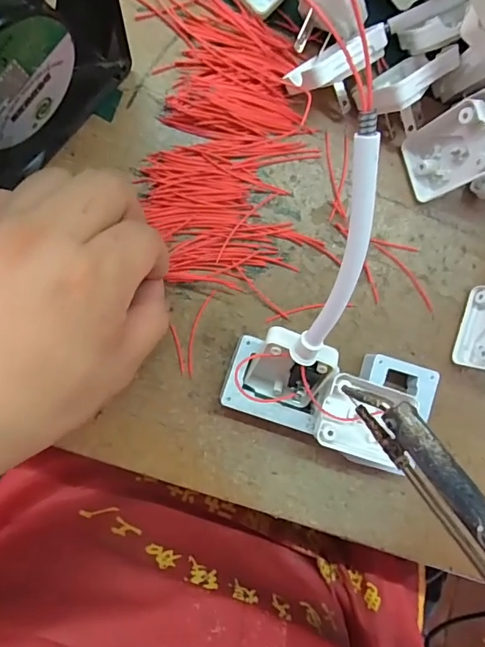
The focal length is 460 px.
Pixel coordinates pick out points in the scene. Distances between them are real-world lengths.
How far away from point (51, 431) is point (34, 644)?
12.7 cm

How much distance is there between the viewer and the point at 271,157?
26.3cm

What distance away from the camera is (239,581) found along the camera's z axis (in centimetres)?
29.0

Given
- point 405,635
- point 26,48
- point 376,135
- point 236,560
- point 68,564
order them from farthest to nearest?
point 405,635 → point 236,560 → point 68,564 → point 26,48 → point 376,135

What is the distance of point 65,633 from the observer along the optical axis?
228 millimetres

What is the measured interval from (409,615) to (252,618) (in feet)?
0.605

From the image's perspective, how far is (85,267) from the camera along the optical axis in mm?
164

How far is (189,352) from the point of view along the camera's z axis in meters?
0.256

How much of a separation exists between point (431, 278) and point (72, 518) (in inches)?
11.09

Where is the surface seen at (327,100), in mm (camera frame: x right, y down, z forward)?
(49, -129, 267)

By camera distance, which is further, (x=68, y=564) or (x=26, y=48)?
(x=68, y=564)

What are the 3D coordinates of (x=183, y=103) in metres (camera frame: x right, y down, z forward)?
(-0.032, -0.120, 0.252)

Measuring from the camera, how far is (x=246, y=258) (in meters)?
0.256

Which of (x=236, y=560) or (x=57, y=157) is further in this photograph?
(x=236, y=560)

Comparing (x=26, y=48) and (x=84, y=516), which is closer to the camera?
(x=26, y=48)

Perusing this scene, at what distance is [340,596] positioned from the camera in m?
0.346

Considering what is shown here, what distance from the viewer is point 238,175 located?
25.8 centimetres

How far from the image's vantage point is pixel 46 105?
0.214 m

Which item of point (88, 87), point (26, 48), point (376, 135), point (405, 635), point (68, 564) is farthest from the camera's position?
point (405, 635)

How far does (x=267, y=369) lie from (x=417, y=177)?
142 millimetres

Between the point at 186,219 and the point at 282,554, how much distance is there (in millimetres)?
241

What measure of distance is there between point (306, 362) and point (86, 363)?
0.098 meters

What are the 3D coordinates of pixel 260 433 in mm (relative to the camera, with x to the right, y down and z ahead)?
(10, 63, 260)
